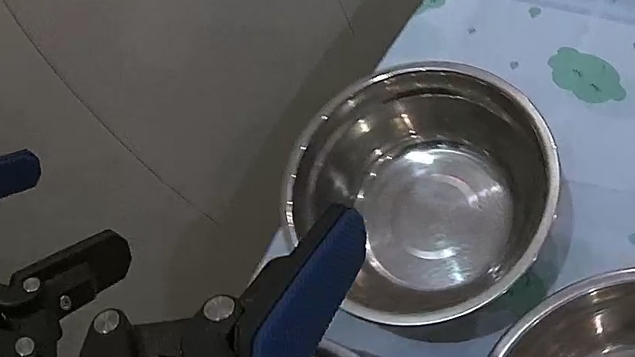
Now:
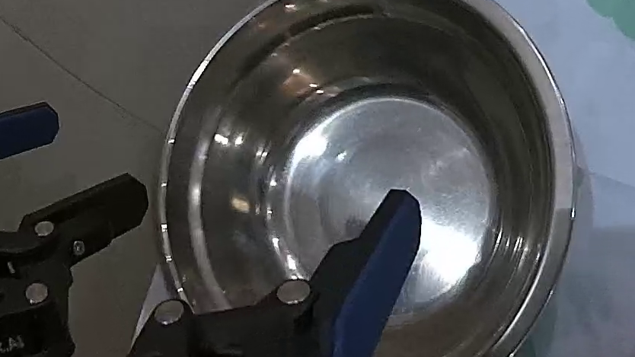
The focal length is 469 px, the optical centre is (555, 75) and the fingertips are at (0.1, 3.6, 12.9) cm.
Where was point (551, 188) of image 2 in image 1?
[547, 193]
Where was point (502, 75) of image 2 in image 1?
[513, 127]
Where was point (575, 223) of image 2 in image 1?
[559, 211]
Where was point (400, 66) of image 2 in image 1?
[442, 128]
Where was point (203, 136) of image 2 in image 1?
[311, 180]
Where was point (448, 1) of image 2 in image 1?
[475, 82]
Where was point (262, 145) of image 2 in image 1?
[348, 185]
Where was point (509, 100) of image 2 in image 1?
[519, 143]
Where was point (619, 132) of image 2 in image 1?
[583, 156]
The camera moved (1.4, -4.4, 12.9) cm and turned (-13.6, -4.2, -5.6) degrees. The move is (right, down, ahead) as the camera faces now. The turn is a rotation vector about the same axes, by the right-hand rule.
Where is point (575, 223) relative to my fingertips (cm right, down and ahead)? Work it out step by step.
Same point in image 1: (559, 211)
Lens distortion: small
With the camera's turn undone = (559, 211) rotated by (13.6, 4.2, 5.6) degrees = (585, 98)
Shift in y = 98 - 223 = -125 px
Pixels from centre = 98 - 75 = 23 px
Depth = (focal length * move down - pixels from centre * move ahead) / shift = (469 * (-4.4) - 23 * 12.9) / (-125) = (-2063.6 - 296.7) / (-125) = -2360.3 / (-125) = 18.9 cm
Right of the camera: about 0.8 cm
Down from the camera: about 6.2 cm
From the fingertips = (right, down, depth) - fingertips = (0.8, 6.2, 18.9) - (0.1, 3.6, 12.9) = (0.7, 2.6, 6.0) cm
Would closing now pinch that exact spot? no
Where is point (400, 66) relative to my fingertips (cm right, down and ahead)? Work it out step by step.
Same point in image 1: (442, 128)
Lens distortion: small
With the camera's turn undone = (442, 128) rotated by (13.6, 4.2, 5.6) degrees = (478, 7)
Shift in x = 478 - 400 = 78 px
Pixels from centre = 478 - 555 = -77 px
Depth = (focal length * move right - pixels from centre * move ahead) / shift = (469 * 1.4 - (-77) * 12.9) / 78 = (656.6 - (-993.3)) / 78 = 1649.9 / 78 = 21.2 cm
Right of the camera: about -7.3 cm
Down from the camera: about -0.4 cm
From the fingertips = (right, down, depth) - fingertips = (-7.3, -0.4, 21.2) - (0.1, 3.6, 12.9) = (-7.4, -4.0, 8.3) cm
Would closing now pinch that exact spot? no
